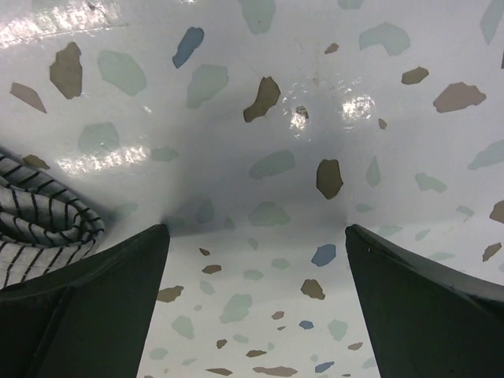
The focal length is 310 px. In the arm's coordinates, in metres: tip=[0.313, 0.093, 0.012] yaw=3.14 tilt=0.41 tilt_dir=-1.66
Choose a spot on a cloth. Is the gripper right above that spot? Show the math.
Cloth: at (50, 230)
Where the gripper would land: (255, 226)
Error right in the image ~ -0.090 m
Error up in the image ~ 0.009 m
Image right, in the arm's axes = (cos(yaw), sin(yaw)) = (cos(3.14), sin(3.14)) = (-1.000, 0.002)
Image up, in the arm's axes = (-sin(yaw), cos(yaw)) = (-0.002, -1.000)
Move = error right * image right + error up * image up = -0.090 * (-1.000, 0.002) + 0.009 * (-0.002, -1.000) = (0.090, -0.009) m
New position = tip + move = (0.313, 0.093) + (0.090, -0.009) = (0.403, 0.084) m
Distance to move = sqrt(0.090**2 + (-0.009)**2) = 0.090 m
Lined up (within 0.02 m)? 0.090 >= 0.02, so no
